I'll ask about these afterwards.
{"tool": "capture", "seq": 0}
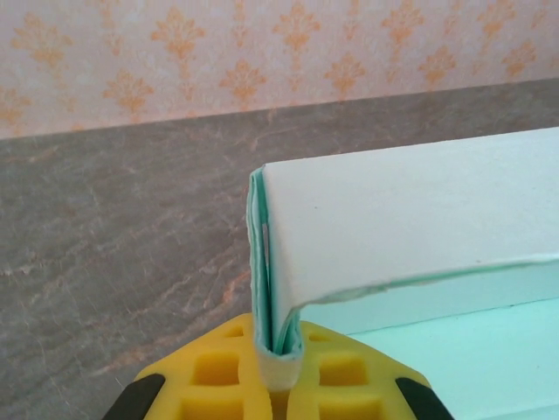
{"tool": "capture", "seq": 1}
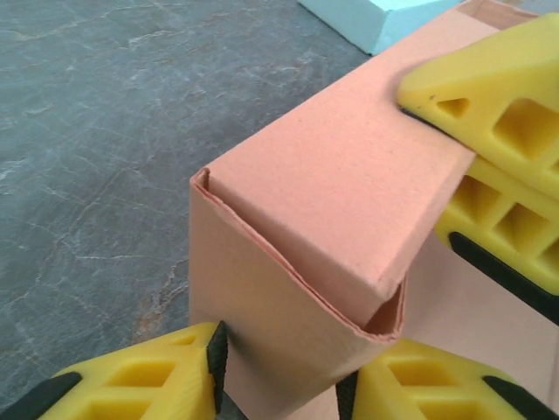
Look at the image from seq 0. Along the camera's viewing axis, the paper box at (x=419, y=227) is 7 centimeters out.
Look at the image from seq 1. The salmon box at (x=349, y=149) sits 7 centimeters from the camera.
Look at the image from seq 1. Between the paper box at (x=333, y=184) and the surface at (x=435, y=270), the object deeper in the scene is the surface at (x=435, y=270).
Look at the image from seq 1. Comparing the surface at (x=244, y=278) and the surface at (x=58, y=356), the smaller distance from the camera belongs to the surface at (x=244, y=278).
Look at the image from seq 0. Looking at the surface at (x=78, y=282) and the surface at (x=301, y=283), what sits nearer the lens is the surface at (x=301, y=283).
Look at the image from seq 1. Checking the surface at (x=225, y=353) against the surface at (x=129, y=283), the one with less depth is the surface at (x=225, y=353).
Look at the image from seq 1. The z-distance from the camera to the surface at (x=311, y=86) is 27 centimeters.
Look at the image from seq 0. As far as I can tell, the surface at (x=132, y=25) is 38 centimeters from the camera.
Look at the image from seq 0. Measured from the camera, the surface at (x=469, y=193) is 7 centimeters away.
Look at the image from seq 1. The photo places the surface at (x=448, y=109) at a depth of 8 centimeters.
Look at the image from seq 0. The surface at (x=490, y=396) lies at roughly 14 centimeters from the camera.
